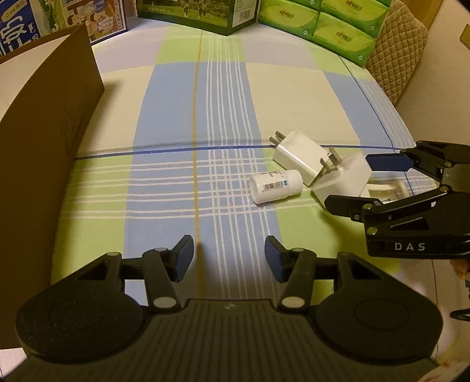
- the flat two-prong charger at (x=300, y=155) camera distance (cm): 21.2
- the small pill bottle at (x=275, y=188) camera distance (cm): 19.3
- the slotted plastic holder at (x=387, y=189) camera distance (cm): 20.1
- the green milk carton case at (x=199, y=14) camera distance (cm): 33.4
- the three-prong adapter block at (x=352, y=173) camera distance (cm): 17.9
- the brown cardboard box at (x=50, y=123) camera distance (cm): 15.6
